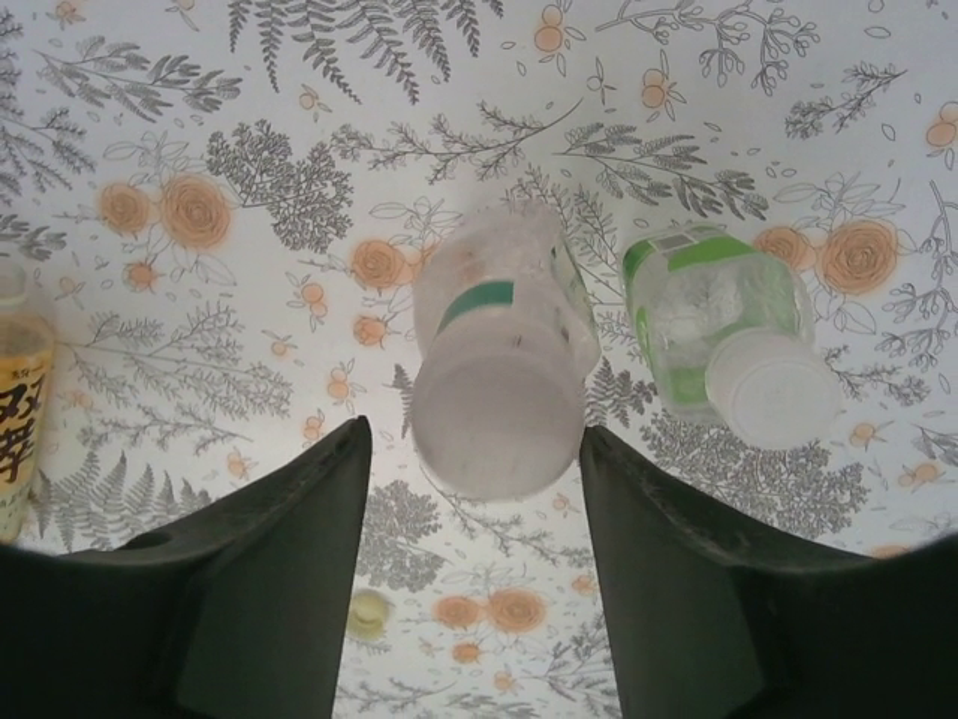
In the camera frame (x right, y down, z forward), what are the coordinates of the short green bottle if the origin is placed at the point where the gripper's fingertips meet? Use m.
(0.077, -0.031, 0.049)
